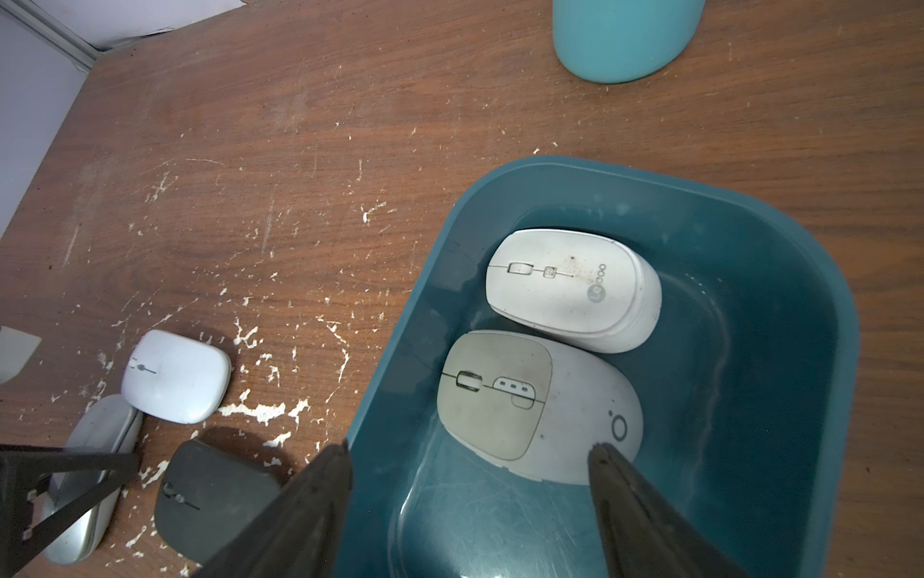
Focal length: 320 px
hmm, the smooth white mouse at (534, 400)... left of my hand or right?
right
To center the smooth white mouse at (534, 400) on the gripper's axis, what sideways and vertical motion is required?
3.2cm right and 2.7cm down
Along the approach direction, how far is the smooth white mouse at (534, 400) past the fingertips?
roughly 5.1cm
